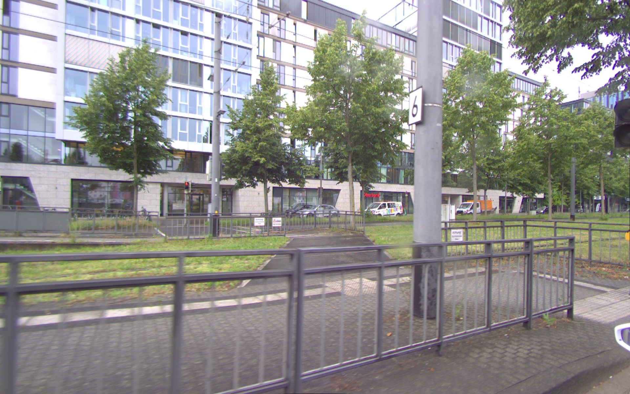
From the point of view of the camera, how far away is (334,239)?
1104cm

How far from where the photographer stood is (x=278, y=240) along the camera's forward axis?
33.8 ft

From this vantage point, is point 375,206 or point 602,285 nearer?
point 602,285

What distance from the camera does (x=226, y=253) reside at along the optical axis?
302 inches

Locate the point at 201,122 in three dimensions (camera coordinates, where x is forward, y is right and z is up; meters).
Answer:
(35.11, -12.59, 7.98)

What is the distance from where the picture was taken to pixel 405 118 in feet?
12.8

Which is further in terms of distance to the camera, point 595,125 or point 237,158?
point 595,125

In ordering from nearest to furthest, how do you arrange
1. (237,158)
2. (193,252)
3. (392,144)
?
(193,252) → (392,144) → (237,158)

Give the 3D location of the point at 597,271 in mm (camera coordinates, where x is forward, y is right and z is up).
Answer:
(6679, 5797, -1420)

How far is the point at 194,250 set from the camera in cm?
861

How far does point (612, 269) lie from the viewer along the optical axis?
6.86 metres

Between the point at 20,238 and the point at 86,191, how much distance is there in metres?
27.5

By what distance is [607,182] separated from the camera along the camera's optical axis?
55.3 metres

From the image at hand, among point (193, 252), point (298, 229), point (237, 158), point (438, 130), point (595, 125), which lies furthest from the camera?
point (595, 125)

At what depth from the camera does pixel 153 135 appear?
23344 mm

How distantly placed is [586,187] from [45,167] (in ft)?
245

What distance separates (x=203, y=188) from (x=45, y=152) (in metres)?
16.6

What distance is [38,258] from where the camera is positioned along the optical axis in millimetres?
7071

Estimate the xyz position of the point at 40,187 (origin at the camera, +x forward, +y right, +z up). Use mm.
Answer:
(29849, -25563, 1072)

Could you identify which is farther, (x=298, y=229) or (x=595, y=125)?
(x=595, y=125)

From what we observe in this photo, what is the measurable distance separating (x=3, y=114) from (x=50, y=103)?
3.59m

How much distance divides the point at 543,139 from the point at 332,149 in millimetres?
17528

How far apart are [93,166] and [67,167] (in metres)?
1.97
